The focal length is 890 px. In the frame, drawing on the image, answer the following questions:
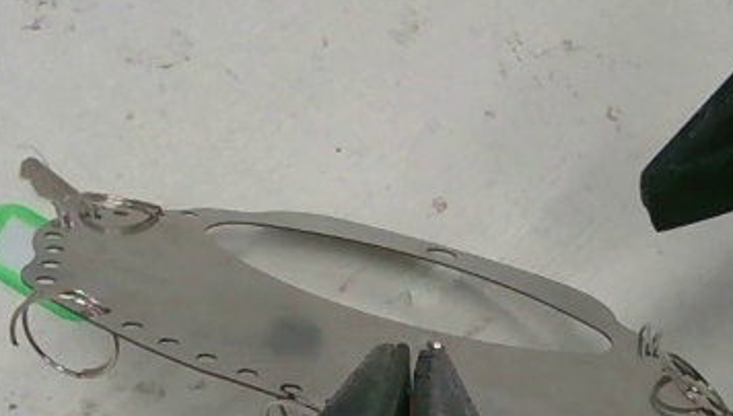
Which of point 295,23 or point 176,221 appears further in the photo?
point 295,23

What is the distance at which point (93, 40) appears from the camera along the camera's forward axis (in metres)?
0.318

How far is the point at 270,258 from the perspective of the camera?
275 mm

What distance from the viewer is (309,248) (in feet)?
0.913

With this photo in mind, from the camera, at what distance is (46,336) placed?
0.846 feet

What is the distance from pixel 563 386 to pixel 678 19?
0.203 metres

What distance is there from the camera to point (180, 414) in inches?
9.75

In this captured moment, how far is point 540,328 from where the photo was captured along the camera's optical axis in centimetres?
26.9

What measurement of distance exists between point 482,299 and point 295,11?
0.430 feet

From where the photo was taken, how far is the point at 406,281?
0.902 ft

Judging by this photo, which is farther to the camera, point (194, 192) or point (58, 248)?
point (194, 192)

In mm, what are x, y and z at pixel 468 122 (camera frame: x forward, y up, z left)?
(311, 29, -36)

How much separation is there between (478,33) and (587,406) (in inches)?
6.89

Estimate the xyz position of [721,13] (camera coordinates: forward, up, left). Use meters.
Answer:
(0.352, 0.078, -0.143)

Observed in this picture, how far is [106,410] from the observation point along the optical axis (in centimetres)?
24.7

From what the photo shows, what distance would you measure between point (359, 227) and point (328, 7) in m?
0.096

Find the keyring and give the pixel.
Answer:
[196,287]
